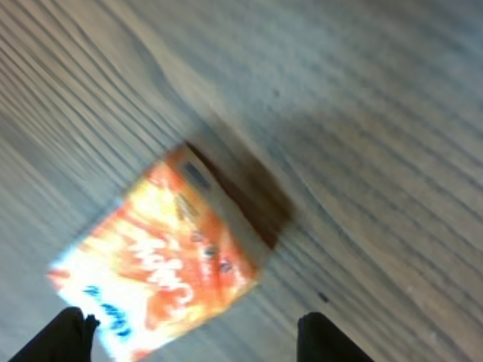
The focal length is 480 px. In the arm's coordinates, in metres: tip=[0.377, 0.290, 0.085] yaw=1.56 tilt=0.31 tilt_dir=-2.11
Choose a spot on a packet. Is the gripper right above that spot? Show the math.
Packet: pixel (156, 272)
Where the gripper would land: (271, 194)
Error right in the image ≈ -0.036 m
Error up in the image ≈ -0.024 m
Image right, in the arm's axes = (cos(yaw), sin(yaw)) = (cos(1.56), sin(1.56)) = (0.011, 1.000)
Image up, in the arm's axes = (-sin(yaw), cos(yaw)) = (-1.000, 0.011)
Move = error right × image right + error up × image up = -0.036 × (0.011, 1.000) + (-0.024) × (-1.000, 0.011) = (0.024, -0.036) m
Goal = tip + move = (0.377, 0.290) + (0.024, -0.036) = (0.401, 0.254) m
Distance to move = √(0.024² + (-0.036)²) = 0.043 m
Lined up (within 0.02 m)? 0.043 ≥ 0.02, so no
